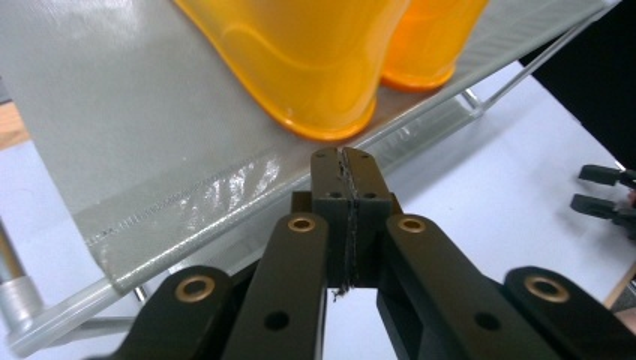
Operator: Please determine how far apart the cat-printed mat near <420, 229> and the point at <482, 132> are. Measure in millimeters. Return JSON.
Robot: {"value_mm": null}
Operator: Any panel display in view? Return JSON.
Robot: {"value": false}
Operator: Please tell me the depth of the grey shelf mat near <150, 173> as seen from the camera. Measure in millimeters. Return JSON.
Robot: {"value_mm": 160}
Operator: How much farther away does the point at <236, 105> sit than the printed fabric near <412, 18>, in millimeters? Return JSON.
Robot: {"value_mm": null}
